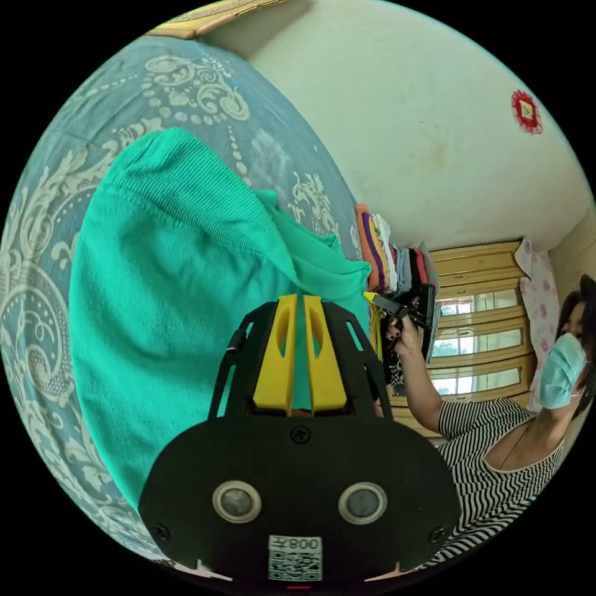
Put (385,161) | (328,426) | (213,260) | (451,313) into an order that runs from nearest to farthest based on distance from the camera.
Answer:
1. (328,426)
2. (213,260)
3. (385,161)
4. (451,313)

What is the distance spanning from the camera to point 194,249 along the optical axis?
139 mm

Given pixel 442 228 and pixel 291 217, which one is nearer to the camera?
pixel 291 217

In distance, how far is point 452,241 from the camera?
4.673 feet

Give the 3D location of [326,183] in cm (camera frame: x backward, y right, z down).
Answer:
(-55.7, 9.6, -44.0)

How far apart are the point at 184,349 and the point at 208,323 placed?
33 mm

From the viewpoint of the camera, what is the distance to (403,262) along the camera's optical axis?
4.416 feet

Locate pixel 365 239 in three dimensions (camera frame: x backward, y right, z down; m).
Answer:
(-0.887, 0.362, -0.344)

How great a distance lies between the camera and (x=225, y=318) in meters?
0.16

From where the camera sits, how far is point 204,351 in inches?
5.37

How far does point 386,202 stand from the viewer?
103.2 centimetres

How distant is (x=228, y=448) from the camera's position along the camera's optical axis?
1.62 inches

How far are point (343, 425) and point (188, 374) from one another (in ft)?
0.42

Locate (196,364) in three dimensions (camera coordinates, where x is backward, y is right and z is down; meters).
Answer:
(-0.128, -0.089, 0.053)

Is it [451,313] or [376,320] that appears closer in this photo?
[376,320]

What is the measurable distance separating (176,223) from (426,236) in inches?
78.26

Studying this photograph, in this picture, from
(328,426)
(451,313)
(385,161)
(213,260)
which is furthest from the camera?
(451,313)

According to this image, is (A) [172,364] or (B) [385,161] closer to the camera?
(A) [172,364]

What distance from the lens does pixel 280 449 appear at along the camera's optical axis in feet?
0.14

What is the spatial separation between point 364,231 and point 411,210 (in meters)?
0.62

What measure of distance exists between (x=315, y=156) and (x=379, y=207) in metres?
0.81

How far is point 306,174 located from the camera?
42.8 centimetres

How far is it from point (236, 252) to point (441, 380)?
2.30 metres
